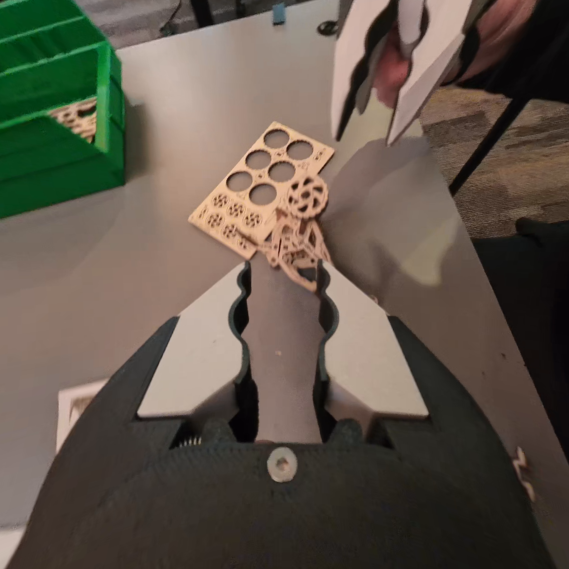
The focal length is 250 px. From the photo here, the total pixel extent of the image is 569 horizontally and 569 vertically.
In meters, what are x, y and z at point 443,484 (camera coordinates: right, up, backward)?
(0.030, -0.037, -0.046)

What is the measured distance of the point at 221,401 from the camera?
6.6cm

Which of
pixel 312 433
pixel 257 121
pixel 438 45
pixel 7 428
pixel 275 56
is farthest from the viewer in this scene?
pixel 275 56

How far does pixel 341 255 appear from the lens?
0.837 feet

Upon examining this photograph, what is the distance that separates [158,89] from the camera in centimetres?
37.3

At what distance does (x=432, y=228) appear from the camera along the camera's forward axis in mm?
253

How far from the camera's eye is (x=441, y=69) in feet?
0.493

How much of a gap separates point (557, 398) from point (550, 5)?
0.306 m

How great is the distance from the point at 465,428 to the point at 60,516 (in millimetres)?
84

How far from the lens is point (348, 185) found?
0.281 meters

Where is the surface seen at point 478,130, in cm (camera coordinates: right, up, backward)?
(85.3, 67.3, -111.8)

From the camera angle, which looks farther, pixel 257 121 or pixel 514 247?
pixel 257 121

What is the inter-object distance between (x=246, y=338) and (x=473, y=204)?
3.774 feet

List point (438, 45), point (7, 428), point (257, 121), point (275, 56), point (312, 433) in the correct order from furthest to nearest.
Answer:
point (275, 56), point (257, 121), point (7, 428), point (312, 433), point (438, 45)

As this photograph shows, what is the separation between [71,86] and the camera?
0.368 m

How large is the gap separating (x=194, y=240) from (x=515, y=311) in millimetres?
322

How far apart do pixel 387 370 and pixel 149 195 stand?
1.097 ft

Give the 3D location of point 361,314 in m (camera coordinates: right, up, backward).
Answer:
(0.029, -0.011, -0.094)

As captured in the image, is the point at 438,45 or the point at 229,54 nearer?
the point at 438,45

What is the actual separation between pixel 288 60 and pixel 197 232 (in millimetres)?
287

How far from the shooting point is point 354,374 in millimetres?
71

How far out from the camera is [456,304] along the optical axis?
226 millimetres

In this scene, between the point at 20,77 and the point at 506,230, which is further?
the point at 506,230
